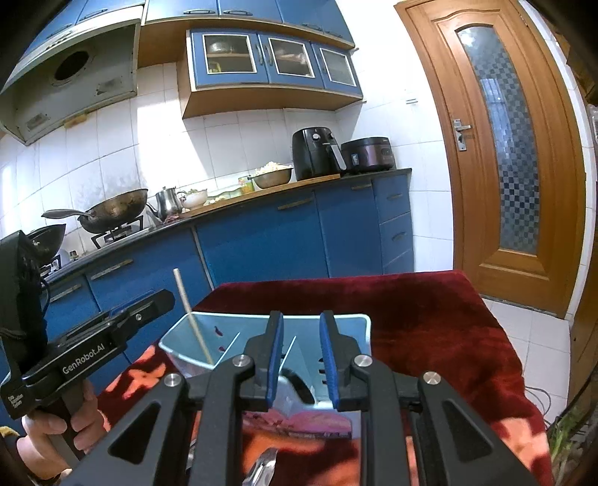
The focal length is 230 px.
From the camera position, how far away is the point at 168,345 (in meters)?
0.192

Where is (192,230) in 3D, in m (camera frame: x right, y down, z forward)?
(-0.320, -0.087, 0.627)

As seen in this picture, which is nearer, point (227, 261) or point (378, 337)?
point (378, 337)

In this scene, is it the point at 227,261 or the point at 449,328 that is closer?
the point at 449,328

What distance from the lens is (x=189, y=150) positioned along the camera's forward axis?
98.9 cm

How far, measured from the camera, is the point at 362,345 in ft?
0.509

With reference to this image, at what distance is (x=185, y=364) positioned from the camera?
168 mm

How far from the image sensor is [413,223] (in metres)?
1.349

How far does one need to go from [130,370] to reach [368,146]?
1380 mm

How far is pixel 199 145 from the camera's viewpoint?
1015mm

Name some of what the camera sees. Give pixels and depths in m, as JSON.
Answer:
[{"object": "red cloth", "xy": [429, 321], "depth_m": 0.274}, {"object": "wooden chopstick", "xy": [190, 314], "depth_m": 0.229}, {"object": "dark spoon", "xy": [299, 385], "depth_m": 0.142}, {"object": "light blue plastic utensil holder", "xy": [231, 332], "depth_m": 0.221}]

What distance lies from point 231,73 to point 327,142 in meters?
0.599

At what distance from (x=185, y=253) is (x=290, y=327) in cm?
54.8

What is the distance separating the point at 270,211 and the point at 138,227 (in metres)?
0.545

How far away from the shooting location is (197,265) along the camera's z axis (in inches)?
25.60

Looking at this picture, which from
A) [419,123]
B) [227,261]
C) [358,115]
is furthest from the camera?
[358,115]

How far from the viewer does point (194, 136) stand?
0.987 meters

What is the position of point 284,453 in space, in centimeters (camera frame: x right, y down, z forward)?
(-1.4, 17.6, 15.3)
